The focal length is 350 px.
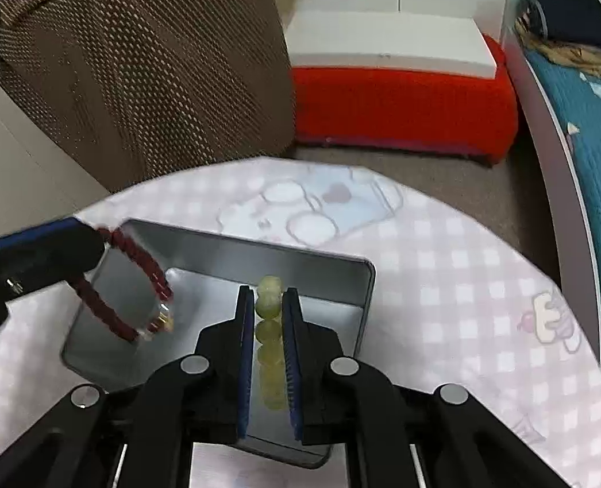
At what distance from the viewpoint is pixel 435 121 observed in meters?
0.96

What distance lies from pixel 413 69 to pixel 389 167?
0.36 m

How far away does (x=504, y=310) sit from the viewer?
0.20 m

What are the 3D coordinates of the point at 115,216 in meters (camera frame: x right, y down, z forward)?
(-0.161, -0.022, 0.279)

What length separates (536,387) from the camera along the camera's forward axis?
0.17 meters

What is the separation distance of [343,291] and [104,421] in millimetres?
148

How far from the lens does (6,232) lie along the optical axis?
2.062 ft

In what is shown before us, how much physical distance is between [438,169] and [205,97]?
32.54 inches

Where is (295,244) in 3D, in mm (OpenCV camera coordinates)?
(-3, 0, 243)

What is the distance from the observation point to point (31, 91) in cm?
58.3

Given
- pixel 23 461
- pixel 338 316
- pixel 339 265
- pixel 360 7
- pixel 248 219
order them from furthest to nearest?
1. pixel 360 7
2. pixel 248 219
3. pixel 338 316
4. pixel 339 265
5. pixel 23 461

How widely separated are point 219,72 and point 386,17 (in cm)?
69.0

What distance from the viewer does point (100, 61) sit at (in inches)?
18.01

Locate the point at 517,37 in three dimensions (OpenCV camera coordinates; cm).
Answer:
(69.6, -60.7, 80.4)

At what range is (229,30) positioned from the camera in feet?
2.00

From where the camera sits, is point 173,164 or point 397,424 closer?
point 397,424

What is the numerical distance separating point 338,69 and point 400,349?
885 millimetres

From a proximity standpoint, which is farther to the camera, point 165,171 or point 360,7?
point 360,7

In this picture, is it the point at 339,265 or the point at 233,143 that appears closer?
the point at 339,265

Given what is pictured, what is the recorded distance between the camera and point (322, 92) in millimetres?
945

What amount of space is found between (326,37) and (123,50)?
67.9cm

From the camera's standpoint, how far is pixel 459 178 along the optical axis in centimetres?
108.0

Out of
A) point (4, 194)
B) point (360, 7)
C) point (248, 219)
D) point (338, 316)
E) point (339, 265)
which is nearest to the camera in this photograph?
point (339, 265)
